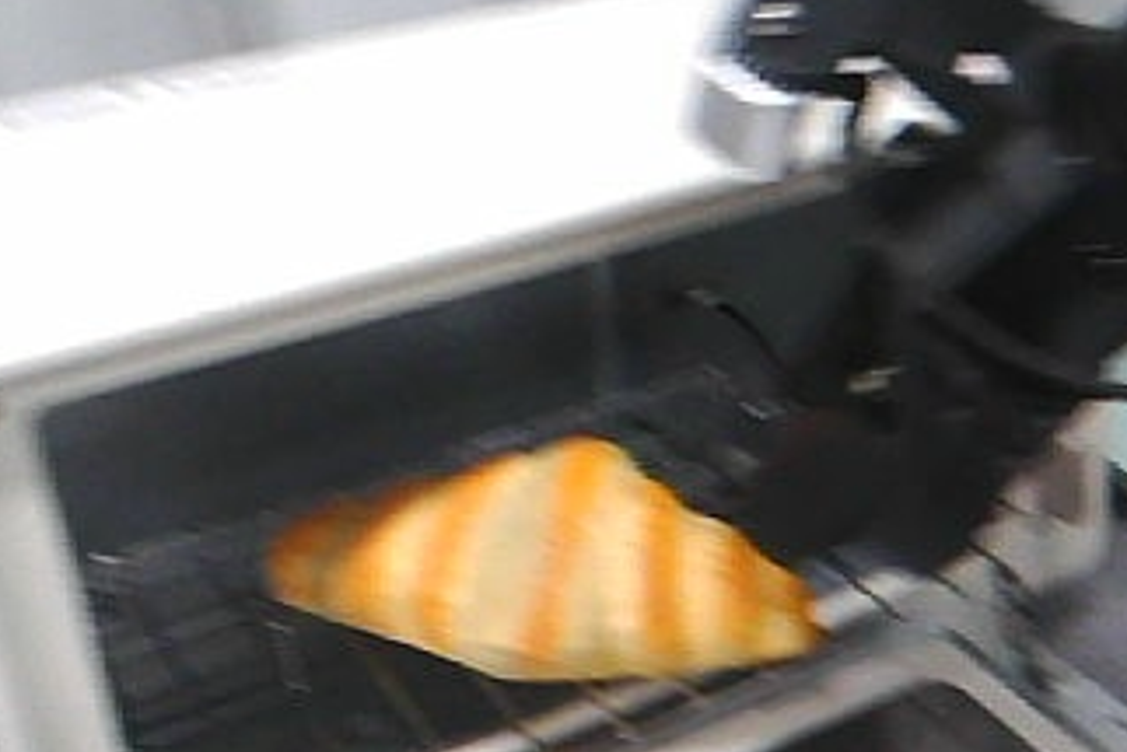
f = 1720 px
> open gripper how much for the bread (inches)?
My estimate is 2.5 inches.
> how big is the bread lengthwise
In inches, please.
It measures roughly 5.5 inches.
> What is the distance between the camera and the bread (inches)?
The bread sits about 17.8 inches away.
